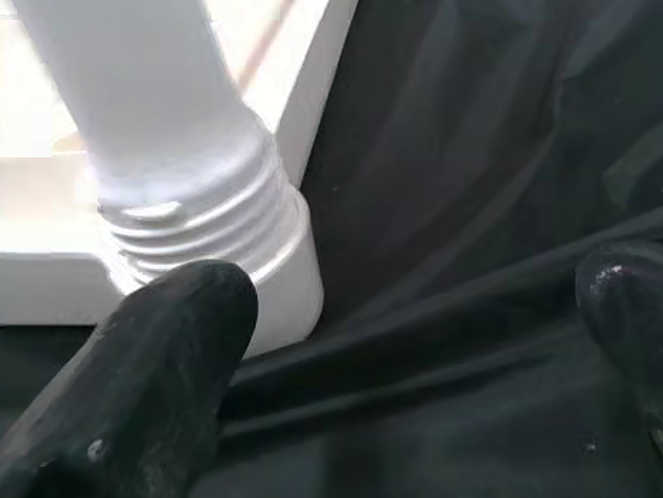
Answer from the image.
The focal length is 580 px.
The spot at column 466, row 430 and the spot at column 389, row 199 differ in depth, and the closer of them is the spot at column 466, row 430.
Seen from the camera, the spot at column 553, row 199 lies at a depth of 18.0 cm.
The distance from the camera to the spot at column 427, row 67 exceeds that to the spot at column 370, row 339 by 12.2 cm.
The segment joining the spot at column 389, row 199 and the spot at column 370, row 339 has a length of 7.0 cm.
